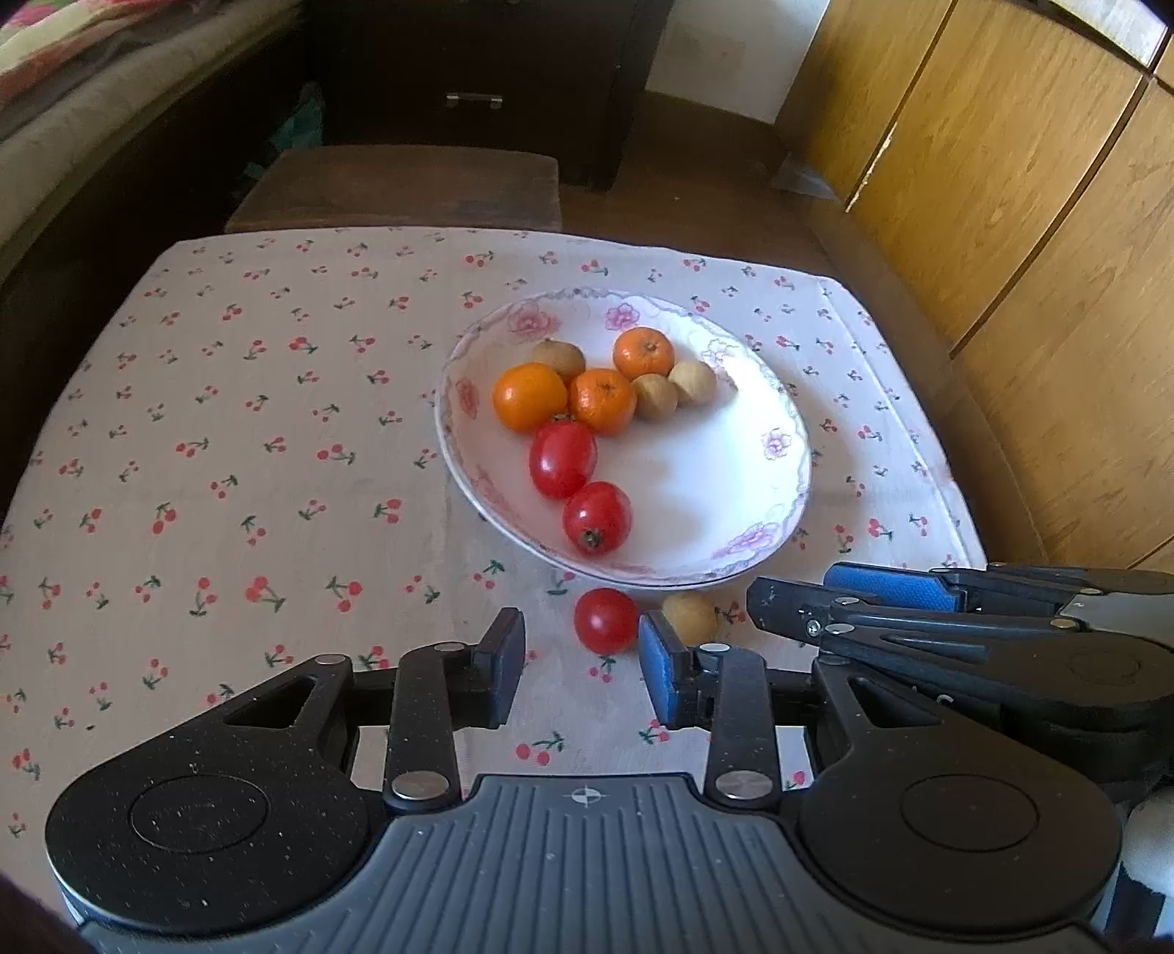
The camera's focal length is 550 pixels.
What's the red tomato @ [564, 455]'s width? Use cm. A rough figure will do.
About 3 cm.
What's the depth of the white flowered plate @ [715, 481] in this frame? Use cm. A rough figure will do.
About 28 cm.
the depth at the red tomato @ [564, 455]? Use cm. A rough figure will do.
About 24 cm.
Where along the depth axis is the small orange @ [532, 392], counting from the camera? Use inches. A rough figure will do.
About 10 in.
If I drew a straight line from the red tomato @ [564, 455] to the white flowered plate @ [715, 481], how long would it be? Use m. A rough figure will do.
About 0.09 m.
